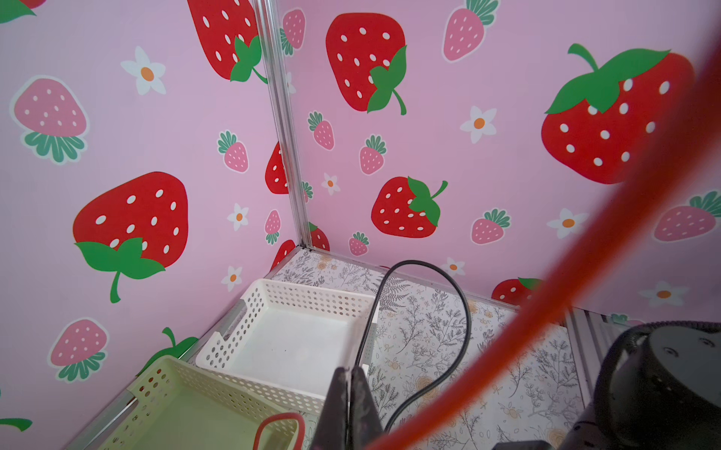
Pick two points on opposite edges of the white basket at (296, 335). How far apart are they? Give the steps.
True size ≈ 21.7 cm
Edges: (258, 394), (310, 286)
Size in the image = √((310 − 258)² + (394 − 286)²) = 120 px
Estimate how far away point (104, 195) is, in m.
0.396
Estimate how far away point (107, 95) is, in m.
0.375
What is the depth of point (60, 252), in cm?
36.4
